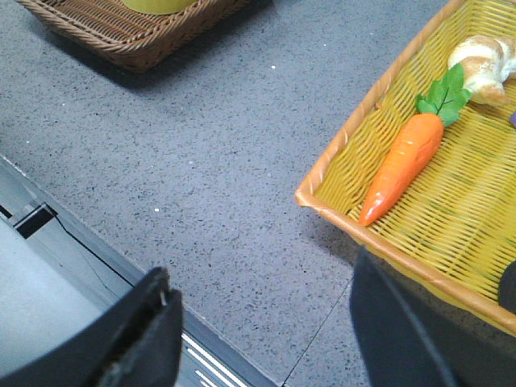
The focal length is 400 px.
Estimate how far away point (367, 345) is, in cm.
10.4
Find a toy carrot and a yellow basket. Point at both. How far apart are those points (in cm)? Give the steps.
Toy carrot: pixel (416, 144), depth ≈ 36.9 cm
Yellow basket: pixel (447, 235), depth ≈ 35.2 cm
Gap across the image ≈ 8.4 cm
Depth gap = 36.9 - 35.2 = 1.7 cm
Straight-line distance = √(gap across the image² + depth gap²) = √(8.4² + 1.7²) = 8.6 cm
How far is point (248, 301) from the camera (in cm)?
31.8
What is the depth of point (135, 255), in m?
0.34
